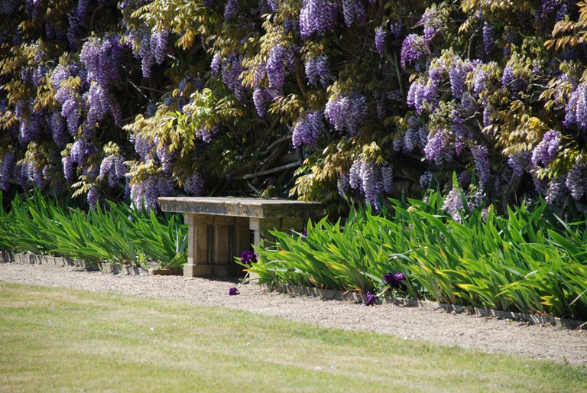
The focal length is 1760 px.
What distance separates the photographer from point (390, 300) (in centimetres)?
1205

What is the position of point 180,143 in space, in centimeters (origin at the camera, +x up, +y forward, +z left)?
(52, 1716, 110)

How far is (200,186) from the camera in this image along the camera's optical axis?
687 inches

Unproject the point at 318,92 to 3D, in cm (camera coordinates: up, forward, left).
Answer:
(90, 1519, -21)

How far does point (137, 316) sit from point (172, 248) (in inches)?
203

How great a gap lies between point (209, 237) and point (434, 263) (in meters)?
4.44

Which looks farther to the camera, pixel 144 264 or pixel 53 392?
pixel 144 264

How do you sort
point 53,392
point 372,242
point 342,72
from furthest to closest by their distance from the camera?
point 342,72 → point 372,242 → point 53,392

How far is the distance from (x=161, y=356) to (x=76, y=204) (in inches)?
498

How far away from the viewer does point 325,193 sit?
14937mm

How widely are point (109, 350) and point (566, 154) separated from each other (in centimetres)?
407

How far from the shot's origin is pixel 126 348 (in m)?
8.99

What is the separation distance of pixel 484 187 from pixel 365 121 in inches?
74.5

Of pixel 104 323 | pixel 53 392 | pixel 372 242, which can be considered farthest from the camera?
pixel 372 242

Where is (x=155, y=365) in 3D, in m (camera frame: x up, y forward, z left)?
(-0.79, 8.19, 0.64)

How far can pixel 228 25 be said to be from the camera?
1634 cm

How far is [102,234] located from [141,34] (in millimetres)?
2528

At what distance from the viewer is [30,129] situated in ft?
71.1

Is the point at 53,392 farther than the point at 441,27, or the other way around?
the point at 441,27

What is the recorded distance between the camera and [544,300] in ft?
34.4

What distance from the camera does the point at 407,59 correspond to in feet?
45.5

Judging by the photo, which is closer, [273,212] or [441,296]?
[441,296]

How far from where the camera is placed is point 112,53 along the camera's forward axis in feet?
63.0
